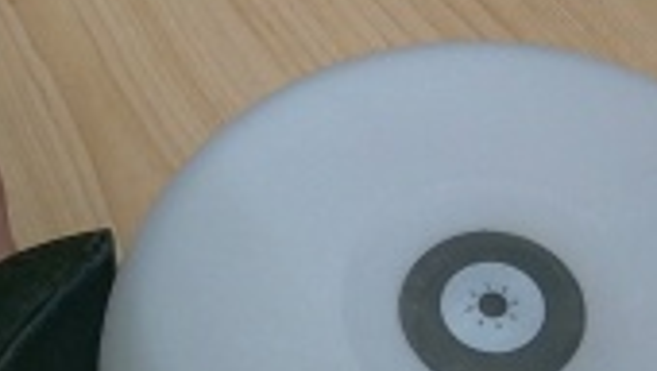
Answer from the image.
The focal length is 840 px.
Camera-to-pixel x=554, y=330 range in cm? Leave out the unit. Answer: 7.6
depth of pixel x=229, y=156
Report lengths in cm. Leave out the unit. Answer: 9.2
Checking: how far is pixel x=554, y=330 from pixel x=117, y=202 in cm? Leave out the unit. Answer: 19.6
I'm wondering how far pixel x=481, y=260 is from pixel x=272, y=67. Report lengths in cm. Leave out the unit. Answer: 21.1
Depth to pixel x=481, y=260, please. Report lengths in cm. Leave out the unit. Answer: 8.1
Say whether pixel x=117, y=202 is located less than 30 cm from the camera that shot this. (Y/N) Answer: Y
